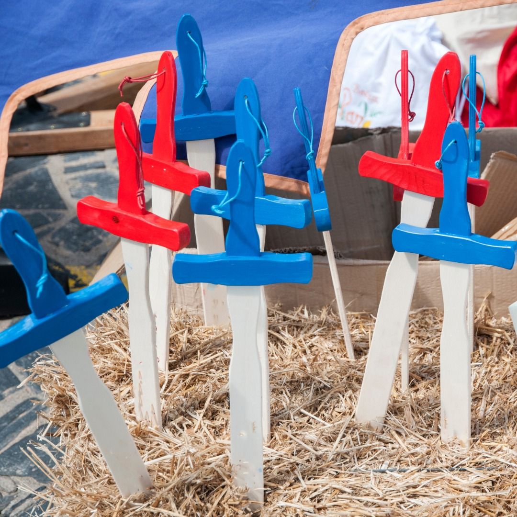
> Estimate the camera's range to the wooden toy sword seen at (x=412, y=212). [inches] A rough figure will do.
Around 46 in.
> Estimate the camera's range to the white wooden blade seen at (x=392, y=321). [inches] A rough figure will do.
Around 46 in.
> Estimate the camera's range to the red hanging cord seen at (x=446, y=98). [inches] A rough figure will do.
Around 43 in.
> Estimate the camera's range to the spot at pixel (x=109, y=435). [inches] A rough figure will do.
Around 42 in.
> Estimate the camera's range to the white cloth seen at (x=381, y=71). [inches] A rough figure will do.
Around 82 in.
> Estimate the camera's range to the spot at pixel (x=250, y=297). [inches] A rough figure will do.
Around 41 in.
